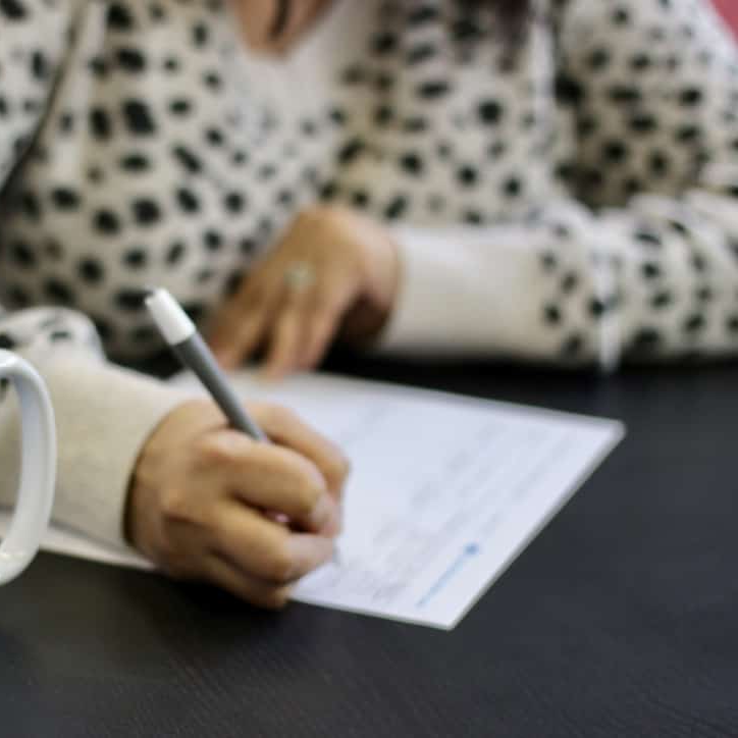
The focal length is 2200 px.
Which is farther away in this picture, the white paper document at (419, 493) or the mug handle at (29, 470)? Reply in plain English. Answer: Of the white paper document at (419, 493) and the mug handle at (29, 470), the one sitting further away is the white paper document.
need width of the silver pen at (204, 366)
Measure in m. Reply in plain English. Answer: To fit around the silver pen at (204, 366), the fingers should spread 0.010 meters.
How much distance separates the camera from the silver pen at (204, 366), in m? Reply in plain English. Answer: The distance between the lens and the silver pen at (204, 366) is 0.856 meters.
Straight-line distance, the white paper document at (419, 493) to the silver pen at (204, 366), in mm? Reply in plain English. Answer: The silver pen at (204, 366) lies at a distance from the white paper document at (419, 493) of about 169 millimeters.
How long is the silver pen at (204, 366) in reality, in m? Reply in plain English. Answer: The object referred to as the silver pen at (204, 366) is roughly 0.127 meters long.
